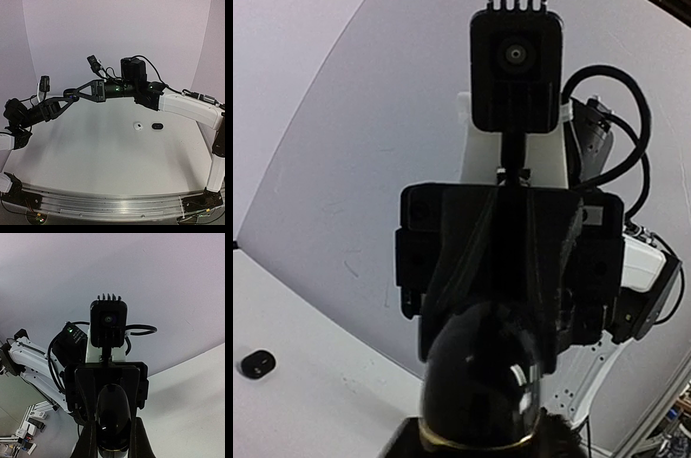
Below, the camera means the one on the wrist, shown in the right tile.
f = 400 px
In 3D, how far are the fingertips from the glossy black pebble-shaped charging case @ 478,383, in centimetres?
4 centimetres.
